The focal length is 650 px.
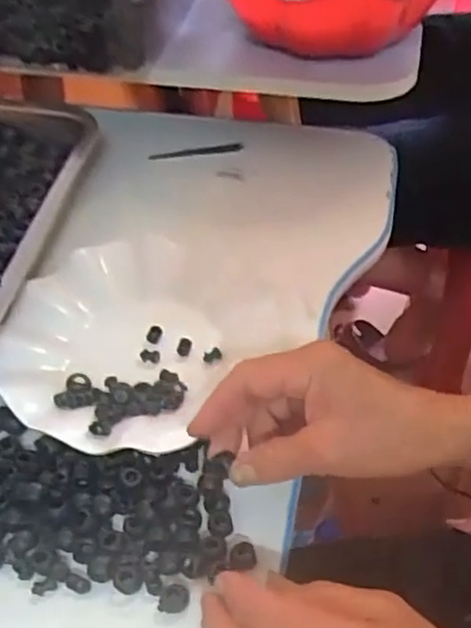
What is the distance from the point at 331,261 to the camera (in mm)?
559

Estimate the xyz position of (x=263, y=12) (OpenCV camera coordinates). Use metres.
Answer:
(0.027, -0.214, 0.550)

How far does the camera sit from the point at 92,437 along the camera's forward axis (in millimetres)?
409

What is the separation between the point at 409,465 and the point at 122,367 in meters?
0.226

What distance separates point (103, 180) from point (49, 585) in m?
0.373

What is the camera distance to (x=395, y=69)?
0.582 m

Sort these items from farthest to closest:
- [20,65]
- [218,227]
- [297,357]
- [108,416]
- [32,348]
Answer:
[20,65] → [218,227] → [32,348] → [108,416] → [297,357]

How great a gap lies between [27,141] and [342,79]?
10.26 inches

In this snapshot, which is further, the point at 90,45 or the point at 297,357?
the point at 90,45

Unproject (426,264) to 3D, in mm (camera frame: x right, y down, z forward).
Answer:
(285, -71, 976)

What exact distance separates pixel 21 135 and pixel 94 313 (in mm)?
190

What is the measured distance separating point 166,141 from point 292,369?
0.360 m

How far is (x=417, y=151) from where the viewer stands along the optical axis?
2.750 feet

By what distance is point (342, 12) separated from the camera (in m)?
0.541

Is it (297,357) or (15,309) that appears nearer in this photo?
(297,357)

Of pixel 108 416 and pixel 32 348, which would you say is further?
pixel 32 348

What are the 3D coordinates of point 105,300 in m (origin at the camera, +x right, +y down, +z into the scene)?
(-0.091, -0.004, 0.509)

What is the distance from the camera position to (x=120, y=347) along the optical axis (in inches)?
19.02

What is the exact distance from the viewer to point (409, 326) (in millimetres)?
1085

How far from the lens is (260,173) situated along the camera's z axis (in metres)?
0.610

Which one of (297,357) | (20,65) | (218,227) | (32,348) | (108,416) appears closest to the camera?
(297,357)

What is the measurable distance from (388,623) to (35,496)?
21.5 cm

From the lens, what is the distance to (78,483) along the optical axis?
39.3cm
